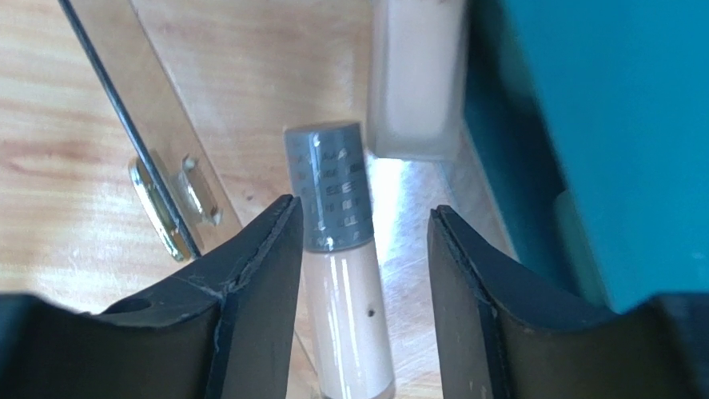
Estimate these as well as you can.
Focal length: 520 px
Along the gripper's forward direction, how far do the fingertips have left to the grey cap at column 333, row 193 (inches)?
0.9 inches
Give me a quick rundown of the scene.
Two black gripper fingers come in from the bottom, with a white cylinder with a dark grey end lying between them. A pale rounded block sits above it, a big teal object fills the right side, and a clear flat panel with a small metal fitting is at the left. Everything is on or over a light wood-grain surface.
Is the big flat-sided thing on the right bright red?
No, it's teal blue
How far must I translate sideways so my jaws align with the grey cap at column 333, row 193 (inches)?
Left: 0.5 inches
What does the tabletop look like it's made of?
Light-coloured wood
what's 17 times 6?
102
What about the teal box at column 704, row 47, within 3.6 inches of the jaw tips? Yes or no?
No
